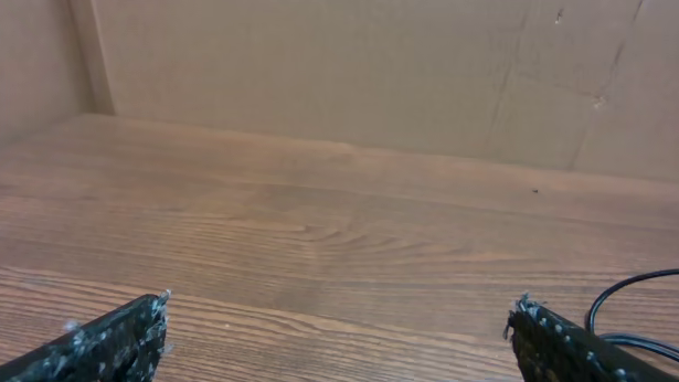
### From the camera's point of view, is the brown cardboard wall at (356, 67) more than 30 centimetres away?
Yes.

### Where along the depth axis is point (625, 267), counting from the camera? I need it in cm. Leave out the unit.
38.3

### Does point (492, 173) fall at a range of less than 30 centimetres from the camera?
No.

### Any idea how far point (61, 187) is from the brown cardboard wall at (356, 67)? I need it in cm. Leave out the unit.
44.1

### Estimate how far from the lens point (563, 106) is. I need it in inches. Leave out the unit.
21.9

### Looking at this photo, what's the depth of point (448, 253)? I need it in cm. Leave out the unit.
38.7

